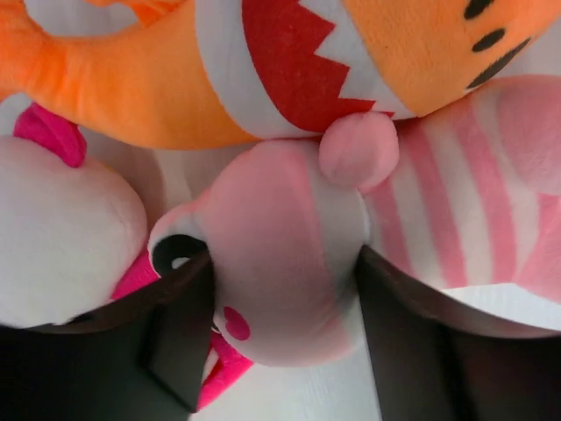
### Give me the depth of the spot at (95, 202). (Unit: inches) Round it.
The spot at (95, 202) sits about 6 inches away.

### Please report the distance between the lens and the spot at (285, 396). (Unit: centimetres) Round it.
24 centimetres.

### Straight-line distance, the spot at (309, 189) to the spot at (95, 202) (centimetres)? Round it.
Straight line: 11 centimetres.

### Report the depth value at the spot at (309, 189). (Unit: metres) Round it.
It's about 0.12 metres away.

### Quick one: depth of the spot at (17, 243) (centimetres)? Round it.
Roughly 15 centimetres from the viewpoint.

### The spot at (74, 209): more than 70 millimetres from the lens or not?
yes

